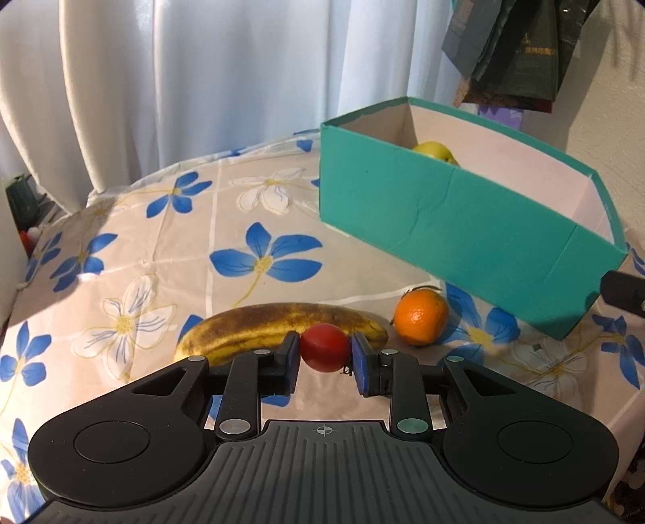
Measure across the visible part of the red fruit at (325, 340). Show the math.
True size ≈ 2.4 cm
Edges: (325, 323), (325, 372)
Size in pixels = 372 - 323 = 49 px
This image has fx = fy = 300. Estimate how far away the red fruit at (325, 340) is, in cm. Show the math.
Distance = focal length × true size / size in pixels = 300 × 2.4 / 49 = 14.7 cm
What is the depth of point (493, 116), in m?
0.44
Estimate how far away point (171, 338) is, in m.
0.22
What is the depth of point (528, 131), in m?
0.54
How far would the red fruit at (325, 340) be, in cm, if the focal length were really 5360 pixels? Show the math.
Distance = focal length × true size / size in pixels = 5360 × 2.4 / 49 = 262.5 cm
